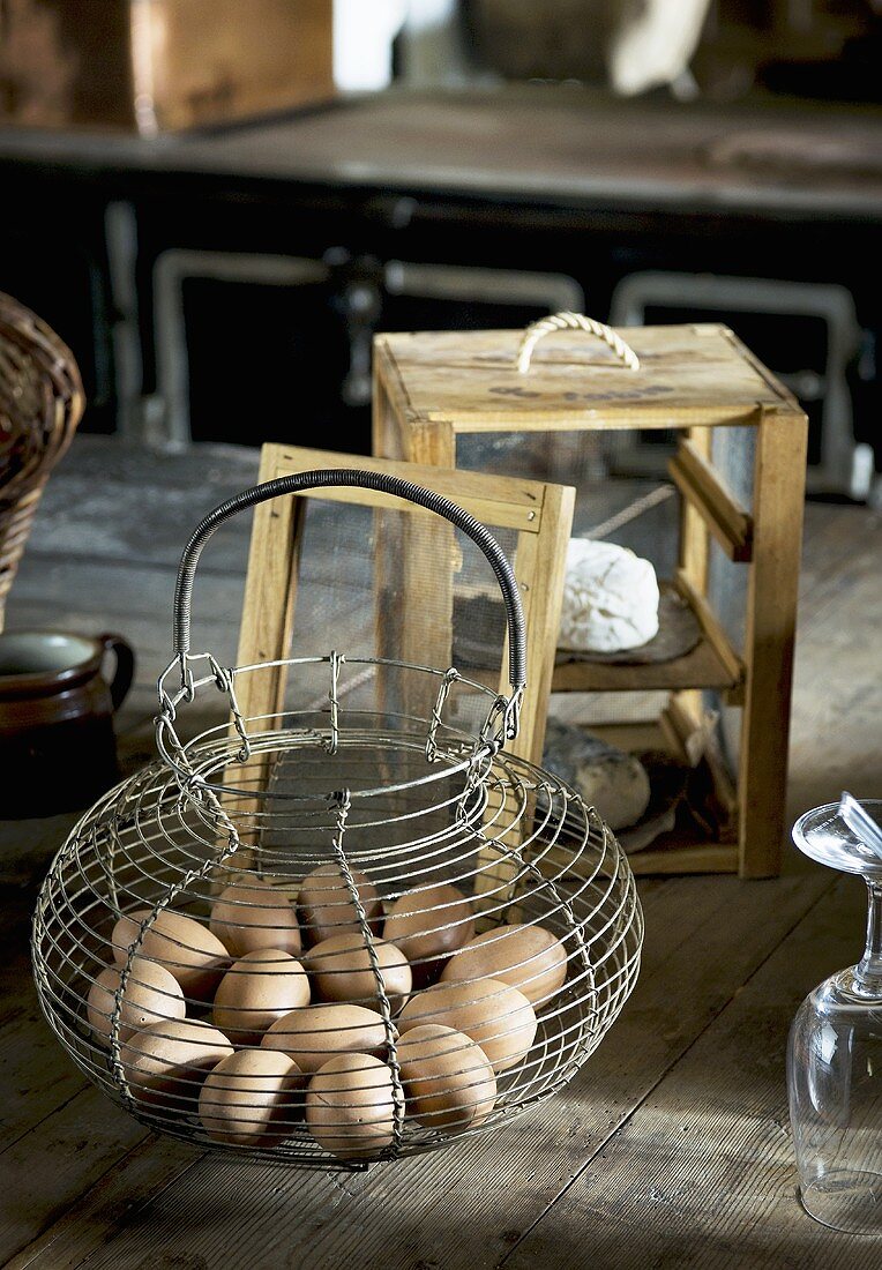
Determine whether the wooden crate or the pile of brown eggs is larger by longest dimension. The wooden crate is the bigger object.
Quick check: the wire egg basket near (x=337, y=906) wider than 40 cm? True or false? False.
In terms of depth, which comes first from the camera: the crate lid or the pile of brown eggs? Looks like the pile of brown eggs.
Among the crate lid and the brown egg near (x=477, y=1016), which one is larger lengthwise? bigger is the crate lid
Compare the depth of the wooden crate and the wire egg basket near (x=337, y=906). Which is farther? My answer is the wooden crate.
